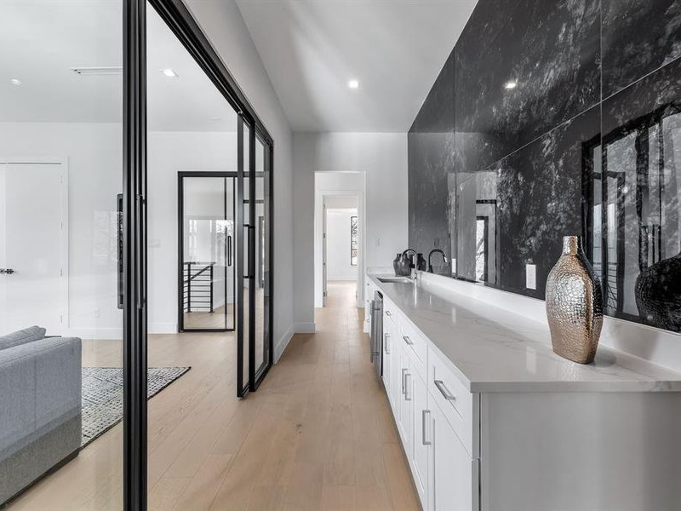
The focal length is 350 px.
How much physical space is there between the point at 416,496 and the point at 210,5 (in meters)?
2.76

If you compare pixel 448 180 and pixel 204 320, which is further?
pixel 204 320

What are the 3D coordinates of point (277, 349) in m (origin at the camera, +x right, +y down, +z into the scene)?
(-0.67, 1.02, 3.79)

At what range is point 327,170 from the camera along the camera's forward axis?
495cm

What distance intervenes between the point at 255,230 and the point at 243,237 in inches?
5.1

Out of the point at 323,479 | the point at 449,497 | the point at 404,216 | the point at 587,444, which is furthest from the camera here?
the point at 404,216

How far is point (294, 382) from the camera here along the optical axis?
3.10m

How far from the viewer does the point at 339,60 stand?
10.1ft

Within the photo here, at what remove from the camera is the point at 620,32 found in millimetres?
1101

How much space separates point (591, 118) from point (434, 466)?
1386mm

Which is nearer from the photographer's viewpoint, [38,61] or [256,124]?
[38,61]

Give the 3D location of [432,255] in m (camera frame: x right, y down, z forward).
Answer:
(0.98, 0.00, 3.63)

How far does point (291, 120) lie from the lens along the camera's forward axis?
452 cm

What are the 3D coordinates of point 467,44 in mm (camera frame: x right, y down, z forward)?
(952, -1573, 2557)

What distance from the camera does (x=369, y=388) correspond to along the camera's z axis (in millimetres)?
2933

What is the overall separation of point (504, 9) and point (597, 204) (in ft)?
4.75

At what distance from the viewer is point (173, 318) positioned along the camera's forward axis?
193 inches

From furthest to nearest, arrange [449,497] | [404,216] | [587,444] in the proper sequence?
[404,216], [449,497], [587,444]

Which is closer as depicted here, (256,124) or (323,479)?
(323,479)

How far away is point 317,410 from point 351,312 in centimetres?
388

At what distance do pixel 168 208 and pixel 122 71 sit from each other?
156 inches

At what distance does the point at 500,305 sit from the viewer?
1932 mm

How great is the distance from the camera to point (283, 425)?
2.36 meters
